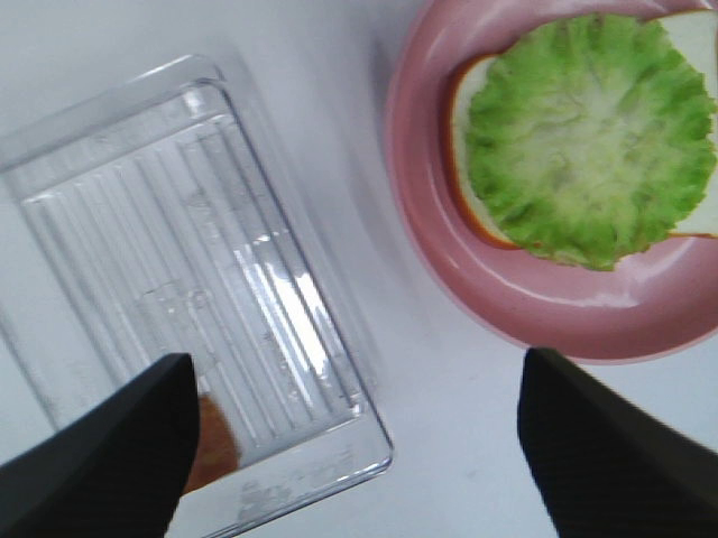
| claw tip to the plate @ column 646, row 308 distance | 224 millimeters. |
